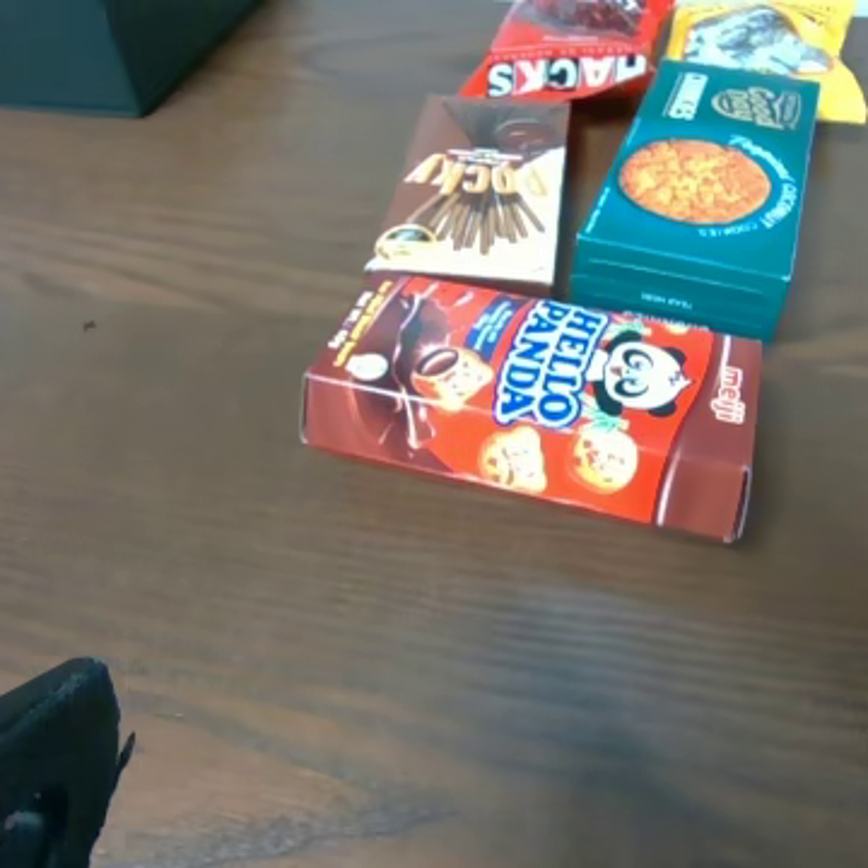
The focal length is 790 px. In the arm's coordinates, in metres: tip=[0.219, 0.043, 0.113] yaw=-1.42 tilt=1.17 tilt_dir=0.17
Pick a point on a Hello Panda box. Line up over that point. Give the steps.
Hello Panda box: at (538, 411)
Spot straight below the gripper: below the picture
Offset right in the picture ≈ 0.013 m
Offset up in the picture ≈ 0.130 m
Picture right, in the arm's axes = (cos(yaw), sin(yaw)) = (cos(-1.42), sin(-1.42)) = (0.150, -0.989)
Picture up, in the arm's axes = (-sin(yaw), cos(yaw)) = (0.989, 0.150)
Move = offset right × picture right + offset up × picture up = 0.013 × (0.150, -0.989) + 0.130 × (0.989, 0.150) = (0.131, 0.007) m
New position = tip + move = (0.219, 0.043) + (0.131, 0.007) = (0.350, 0.050) m
Distance to move = √(0.131² + 0.007²) = 0.131 m
Already lined up (within 0.02 m)? 0.131 ≥ 0.02, so no
